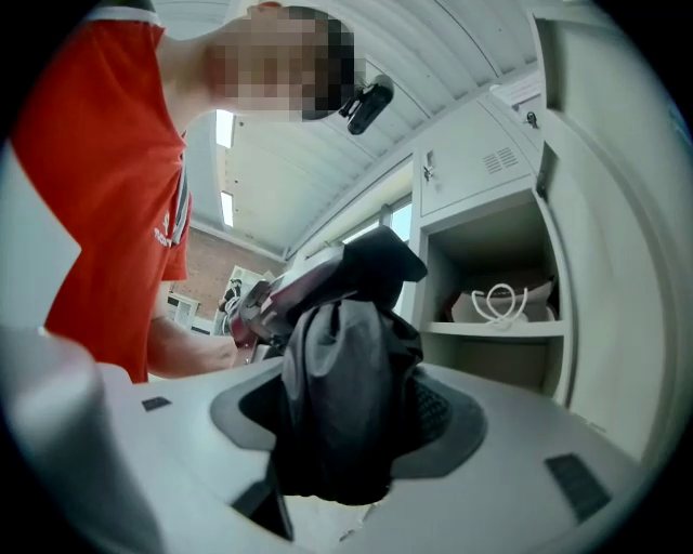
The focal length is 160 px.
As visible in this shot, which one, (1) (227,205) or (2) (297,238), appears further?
(2) (297,238)

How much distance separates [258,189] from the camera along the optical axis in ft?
7.72

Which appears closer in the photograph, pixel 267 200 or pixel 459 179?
pixel 459 179

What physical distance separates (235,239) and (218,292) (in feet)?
4.64

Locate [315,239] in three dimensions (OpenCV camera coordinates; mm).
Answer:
(-611, -703, 3012)

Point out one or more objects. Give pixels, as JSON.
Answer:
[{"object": "fabric wad", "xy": [342, 401]}]

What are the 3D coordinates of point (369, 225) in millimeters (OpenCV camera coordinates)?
(293, -688, 2121)

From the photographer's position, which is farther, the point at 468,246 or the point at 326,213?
the point at 326,213

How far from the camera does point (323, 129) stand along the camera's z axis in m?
1.35

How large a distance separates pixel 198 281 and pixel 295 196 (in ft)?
10.65

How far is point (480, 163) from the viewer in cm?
25.2

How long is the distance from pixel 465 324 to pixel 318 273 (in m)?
0.28

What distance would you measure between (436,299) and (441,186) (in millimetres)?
276

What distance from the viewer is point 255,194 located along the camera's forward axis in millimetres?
2464

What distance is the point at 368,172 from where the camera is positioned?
164.4 cm

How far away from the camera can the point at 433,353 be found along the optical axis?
34.0 centimetres

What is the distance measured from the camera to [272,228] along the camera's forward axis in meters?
3.49

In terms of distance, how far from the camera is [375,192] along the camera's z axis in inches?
66.04
